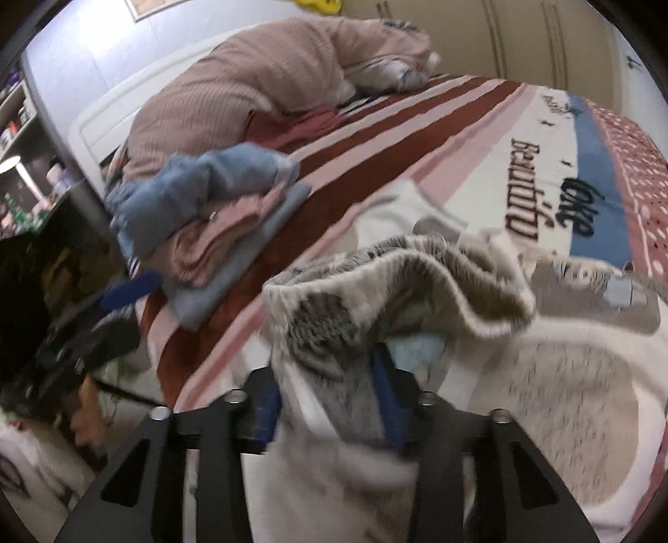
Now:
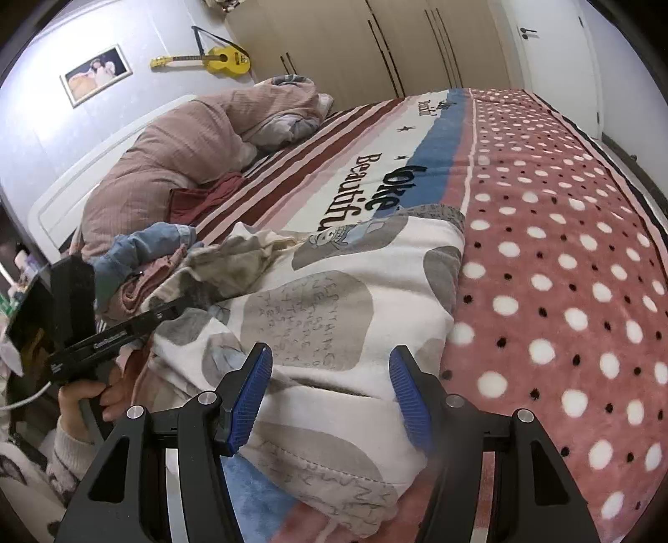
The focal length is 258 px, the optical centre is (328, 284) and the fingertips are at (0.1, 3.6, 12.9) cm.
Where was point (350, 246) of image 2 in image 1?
[620, 316]
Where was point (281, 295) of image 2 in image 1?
[554, 372]
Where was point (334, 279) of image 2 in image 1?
[615, 366]
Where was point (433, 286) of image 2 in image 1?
out of view
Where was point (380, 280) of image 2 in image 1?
[646, 381]
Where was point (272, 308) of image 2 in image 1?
[531, 388]
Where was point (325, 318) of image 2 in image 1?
[597, 421]
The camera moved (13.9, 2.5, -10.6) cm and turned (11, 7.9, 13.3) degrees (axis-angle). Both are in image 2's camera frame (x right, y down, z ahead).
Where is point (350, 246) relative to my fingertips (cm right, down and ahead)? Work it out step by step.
Same point in image 1: (620, 316)
Lens distortion: too large to triangulate
Depth by eye ≈ 19.6 cm
Right of the camera = (x - centre x) · depth / focal length = (350 - 328) · 19.6 / 258 = 1.7 cm
Down from the camera = (y - centre y) · depth / focal length = (246 - 284) · 19.6 / 258 = -2.9 cm
Offset = (right, down, depth) - fingertips = (1.7, -2.9, 19.6) - (0.1, 3.6, 12.9) = (1.6, -6.5, 6.7) cm
Between the fingers? no
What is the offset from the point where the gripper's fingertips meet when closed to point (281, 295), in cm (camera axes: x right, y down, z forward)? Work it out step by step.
Same point in image 1: (554, 372)
Lens distortion: too large to triangulate
Depth by eye ≈ 19.8 cm
Right of the camera = (x - centre x) · depth / focal length = (281 - 328) · 19.8 / 258 = -3.6 cm
Down from the camera = (y - centre y) · depth / focal length = (295 - 284) · 19.8 / 258 = 0.8 cm
Offset = (right, down, depth) - fingertips = (-3.6, 0.8, 19.8) - (0.1, 3.6, 12.9) = (-3.7, -2.8, 6.9) cm
Between the fingers? no
